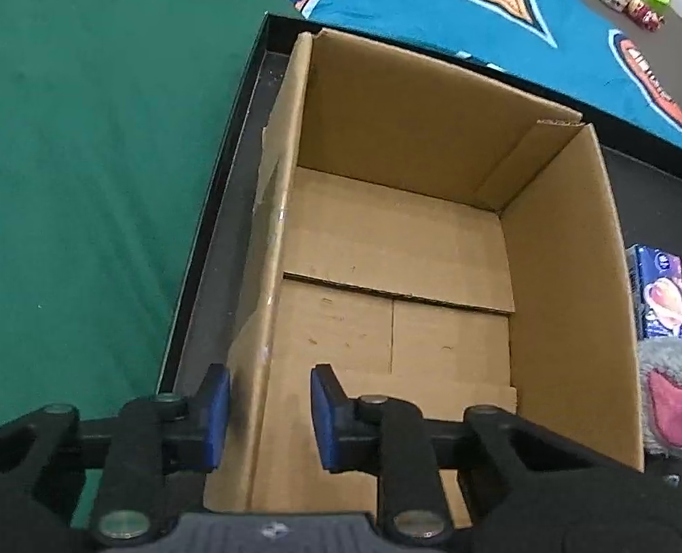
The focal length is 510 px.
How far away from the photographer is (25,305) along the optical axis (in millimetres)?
211

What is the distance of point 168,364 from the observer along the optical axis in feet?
0.621

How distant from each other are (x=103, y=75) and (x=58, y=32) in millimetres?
66

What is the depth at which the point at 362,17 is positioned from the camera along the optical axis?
0.362 metres

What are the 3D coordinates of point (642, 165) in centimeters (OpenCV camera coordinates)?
(25.2, -8.7, 35.5)

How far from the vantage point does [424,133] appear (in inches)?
9.23

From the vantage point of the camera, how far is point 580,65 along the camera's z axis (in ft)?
1.336

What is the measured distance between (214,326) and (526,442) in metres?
0.166

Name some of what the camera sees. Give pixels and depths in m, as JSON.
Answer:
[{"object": "cardboard box", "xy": [573, 278], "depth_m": 0.218}]

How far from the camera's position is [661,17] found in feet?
1.943

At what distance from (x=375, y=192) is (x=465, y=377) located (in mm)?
107

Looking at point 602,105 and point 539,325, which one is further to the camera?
point 602,105

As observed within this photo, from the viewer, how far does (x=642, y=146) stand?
0.342 meters

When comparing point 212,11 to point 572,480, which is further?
point 212,11

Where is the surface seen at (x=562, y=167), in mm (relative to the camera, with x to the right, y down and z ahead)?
(112, -52, 231)

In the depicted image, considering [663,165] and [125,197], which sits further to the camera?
[663,165]

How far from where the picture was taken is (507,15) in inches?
16.28

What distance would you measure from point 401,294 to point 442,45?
233 millimetres
